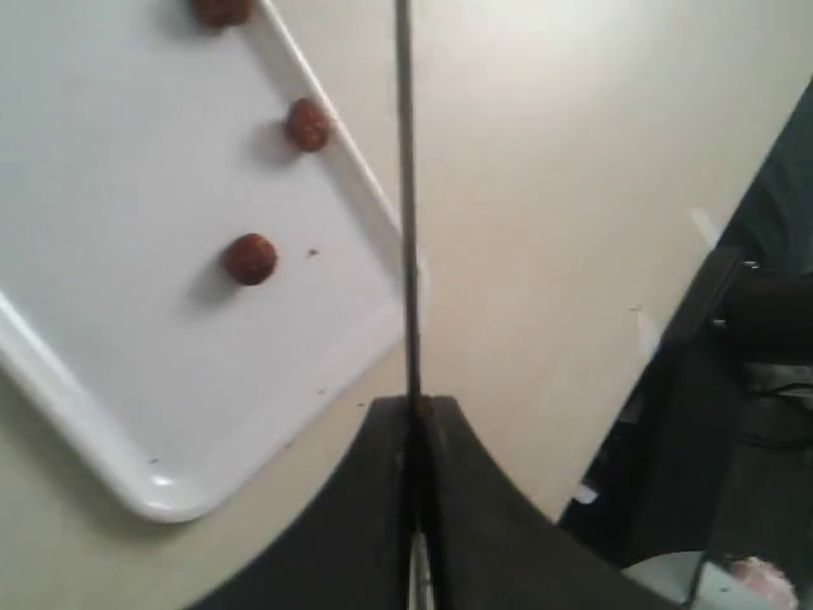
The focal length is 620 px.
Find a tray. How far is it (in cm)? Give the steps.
Position in the image: (114, 165)
Opposite edges: (201, 29), (201, 515)
Apparent size = 515 - 29 = 486 px
True size ≈ 22.4 cm
Depth = focal length · true size / apparent size = 620 · 22.4 / 486 = 28.6 cm
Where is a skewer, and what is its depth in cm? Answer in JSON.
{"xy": [404, 192], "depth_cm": 35.8}
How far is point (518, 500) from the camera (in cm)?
8.0
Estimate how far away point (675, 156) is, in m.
0.52
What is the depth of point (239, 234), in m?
0.30
